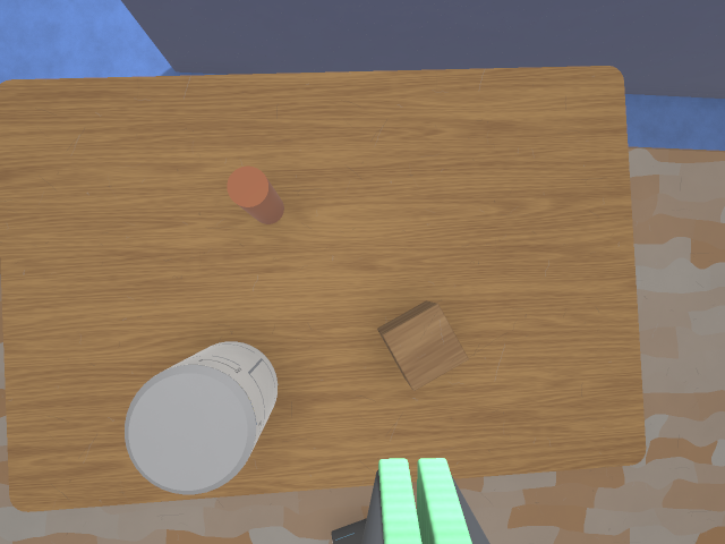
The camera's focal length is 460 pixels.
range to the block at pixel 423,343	33.3cm
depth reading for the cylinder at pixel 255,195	28.7cm
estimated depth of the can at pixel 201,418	26.1cm
